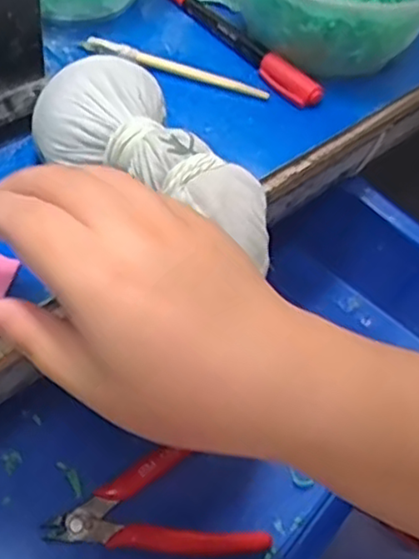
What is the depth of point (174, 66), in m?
0.373
